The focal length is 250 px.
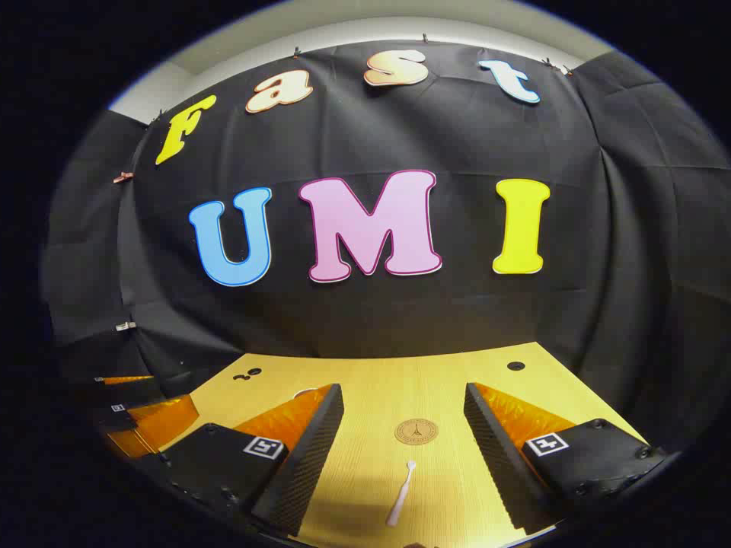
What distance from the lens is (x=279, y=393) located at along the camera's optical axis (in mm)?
582

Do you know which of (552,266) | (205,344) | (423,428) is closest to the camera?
(423,428)

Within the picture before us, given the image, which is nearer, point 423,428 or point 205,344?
point 423,428

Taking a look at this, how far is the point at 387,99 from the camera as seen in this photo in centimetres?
51.9

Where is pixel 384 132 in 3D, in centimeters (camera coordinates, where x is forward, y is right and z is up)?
(55.0, 3.7, 42.8)

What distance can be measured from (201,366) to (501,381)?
1047 mm

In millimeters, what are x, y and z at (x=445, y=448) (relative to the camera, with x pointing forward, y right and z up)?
(323, 136, -365)

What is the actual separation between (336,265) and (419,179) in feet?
1.11

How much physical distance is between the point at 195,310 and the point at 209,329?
0.344ft

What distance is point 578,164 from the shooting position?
18.55 inches

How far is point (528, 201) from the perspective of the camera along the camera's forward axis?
539 millimetres

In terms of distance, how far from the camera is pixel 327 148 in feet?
1.88

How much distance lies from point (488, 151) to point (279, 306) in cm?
79.6

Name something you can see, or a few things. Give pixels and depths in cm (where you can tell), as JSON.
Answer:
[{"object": "round coaster", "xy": [416, 431], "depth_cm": 39.0}, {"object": "toothbrush", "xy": [403, 491]}]

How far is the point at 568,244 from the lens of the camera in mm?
542

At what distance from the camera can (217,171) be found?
60.3 cm

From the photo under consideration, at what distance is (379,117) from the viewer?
21.18 inches

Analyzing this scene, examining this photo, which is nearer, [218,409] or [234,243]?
[218,409]
